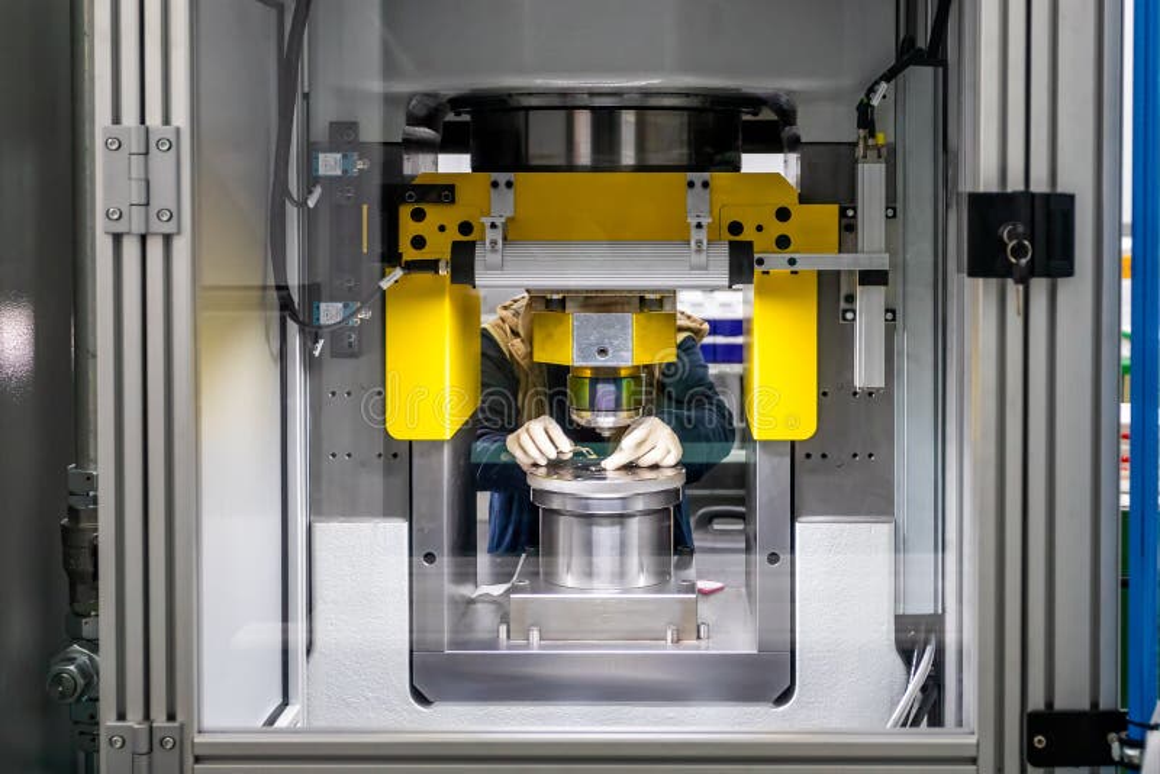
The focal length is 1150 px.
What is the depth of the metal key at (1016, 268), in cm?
129.6
